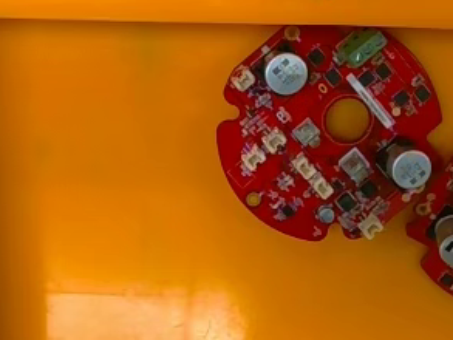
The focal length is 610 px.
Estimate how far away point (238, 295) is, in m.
0.275
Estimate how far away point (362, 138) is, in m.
0.249
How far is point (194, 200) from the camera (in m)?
0.263
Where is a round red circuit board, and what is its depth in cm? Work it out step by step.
Position in the image: (286, 164)
Edge pixels: (220, 126), (425, 141)
Span in the image = √((425 − 220)² + (141 − 126)²) = 206 px
True span ≈ 8.4 cm
Distance = focal length × true span / span in the image = 610 × 8.4 / 206 = 24.9 cm
